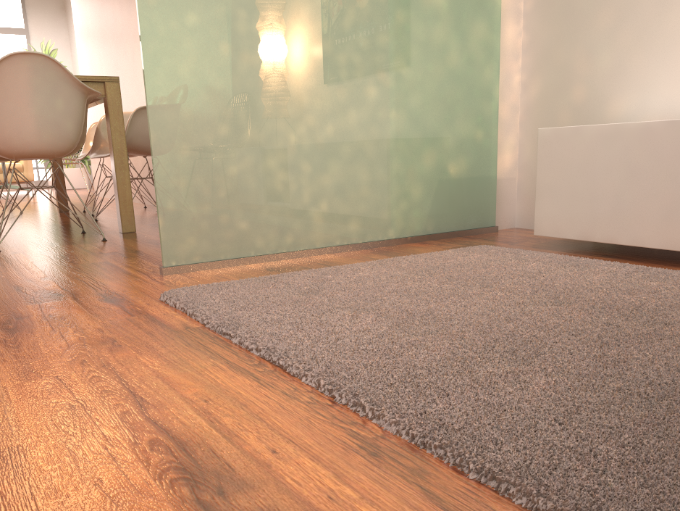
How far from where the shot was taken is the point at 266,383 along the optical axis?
1.09 meters

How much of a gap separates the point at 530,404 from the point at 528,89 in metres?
2.37

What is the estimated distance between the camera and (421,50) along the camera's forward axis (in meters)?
2.65

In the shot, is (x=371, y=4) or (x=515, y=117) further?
(x=515, y=117)

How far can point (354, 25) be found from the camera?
2.47 meters

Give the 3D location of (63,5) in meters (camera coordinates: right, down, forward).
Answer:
(-4.51, -4.06, 10.75)

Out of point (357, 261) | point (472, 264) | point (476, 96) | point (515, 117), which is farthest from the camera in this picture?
point (515, 117)

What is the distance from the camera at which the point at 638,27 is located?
2.54 metres

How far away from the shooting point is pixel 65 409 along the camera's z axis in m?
1.00

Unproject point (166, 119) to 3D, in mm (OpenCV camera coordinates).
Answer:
(-568, -440, 2126)

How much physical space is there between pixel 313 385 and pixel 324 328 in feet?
0.99

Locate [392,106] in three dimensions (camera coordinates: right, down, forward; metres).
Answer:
(0.21, -0.59, 2.61)

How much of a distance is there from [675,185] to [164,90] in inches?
63.9

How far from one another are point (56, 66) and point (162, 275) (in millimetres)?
1370

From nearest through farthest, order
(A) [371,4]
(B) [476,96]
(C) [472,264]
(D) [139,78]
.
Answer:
(C) [472,264]
(A) [371,4]
(B) [476,96]
(D) [139,78]

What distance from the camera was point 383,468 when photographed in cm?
78

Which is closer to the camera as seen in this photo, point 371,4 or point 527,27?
point 371,4

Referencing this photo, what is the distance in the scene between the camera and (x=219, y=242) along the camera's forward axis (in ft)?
7.45

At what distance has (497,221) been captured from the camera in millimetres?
3064

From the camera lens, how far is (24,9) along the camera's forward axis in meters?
10.4

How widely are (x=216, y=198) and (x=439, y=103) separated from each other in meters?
1.07

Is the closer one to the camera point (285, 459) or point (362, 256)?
point (285, 459)

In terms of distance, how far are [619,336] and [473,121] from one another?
5.83 ft
